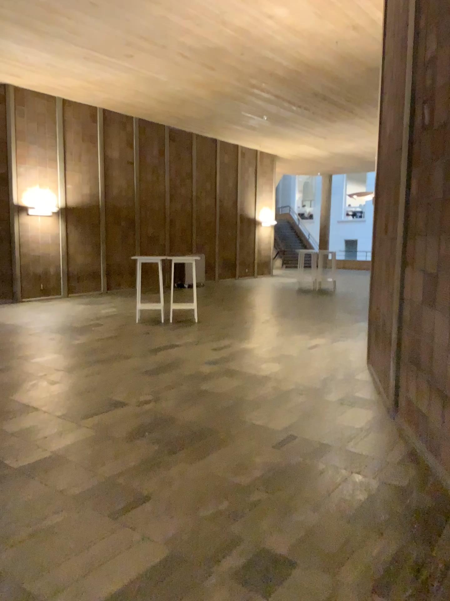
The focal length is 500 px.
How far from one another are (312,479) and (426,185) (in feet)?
7.50

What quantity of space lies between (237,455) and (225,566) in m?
1.21

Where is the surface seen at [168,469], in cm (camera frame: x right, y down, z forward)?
(-38, 113, 334)

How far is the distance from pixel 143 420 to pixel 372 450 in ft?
6.05

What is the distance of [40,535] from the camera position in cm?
261

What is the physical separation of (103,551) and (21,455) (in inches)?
52.3

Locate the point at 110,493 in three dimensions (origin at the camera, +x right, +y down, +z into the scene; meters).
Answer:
(-0.70, 1.17, 3.02)

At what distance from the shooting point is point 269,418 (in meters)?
4.30

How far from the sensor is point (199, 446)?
372cm

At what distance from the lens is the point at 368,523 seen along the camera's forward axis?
275 centimetres

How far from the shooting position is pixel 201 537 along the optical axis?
2.59m

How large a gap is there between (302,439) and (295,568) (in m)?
1.55

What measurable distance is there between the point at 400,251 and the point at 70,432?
9.74 ft

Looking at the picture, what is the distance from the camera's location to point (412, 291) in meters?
3.94

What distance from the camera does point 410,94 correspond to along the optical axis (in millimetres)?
3660

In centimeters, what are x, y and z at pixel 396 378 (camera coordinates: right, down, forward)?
(146, 68, 432)

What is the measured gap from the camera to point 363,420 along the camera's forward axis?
4.28 m

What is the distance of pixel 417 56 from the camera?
3.59 metres
